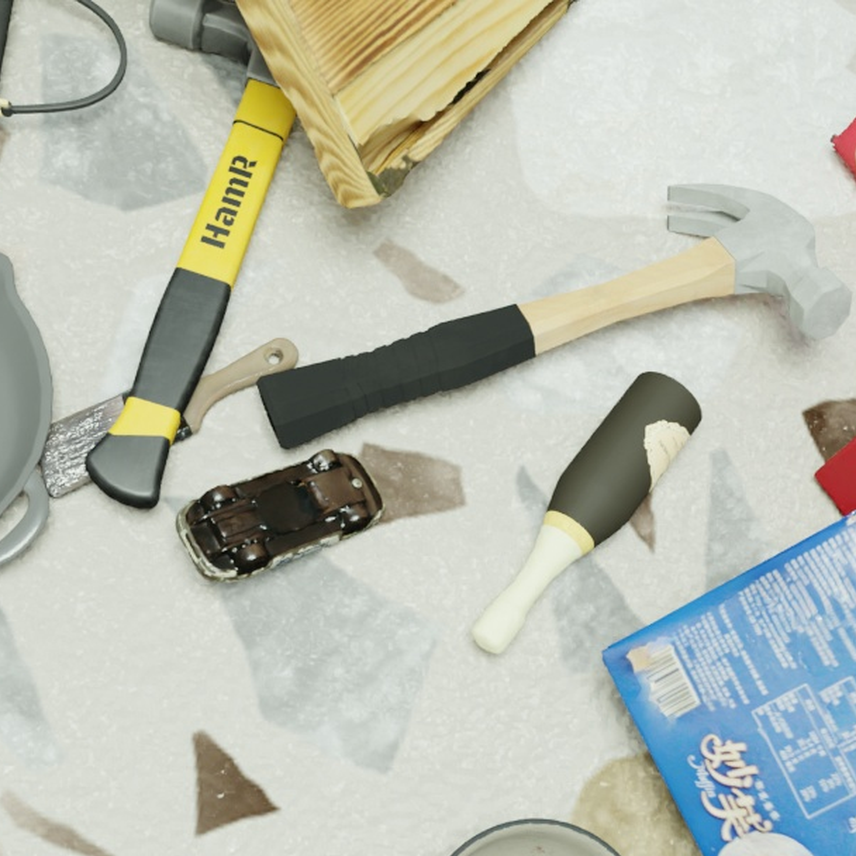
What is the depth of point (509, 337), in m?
0.709
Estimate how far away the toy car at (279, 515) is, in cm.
67.6
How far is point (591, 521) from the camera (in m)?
0.686
